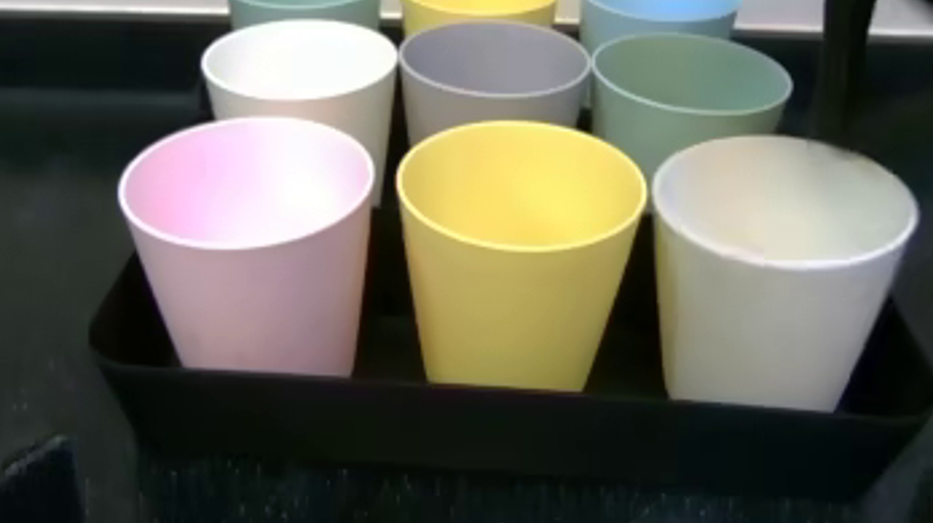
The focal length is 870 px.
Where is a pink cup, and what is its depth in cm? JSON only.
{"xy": [245, 189], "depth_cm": 28.7}
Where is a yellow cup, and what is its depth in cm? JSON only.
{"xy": [521, 191], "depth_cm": 29.7}
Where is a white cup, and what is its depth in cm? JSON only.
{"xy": [781, 213], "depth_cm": 27.4}
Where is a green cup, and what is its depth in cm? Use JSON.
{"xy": [663, 65], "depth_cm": 37.3}
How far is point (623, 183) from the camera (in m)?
0.27
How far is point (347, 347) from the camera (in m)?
0.29
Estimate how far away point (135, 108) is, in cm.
48.6
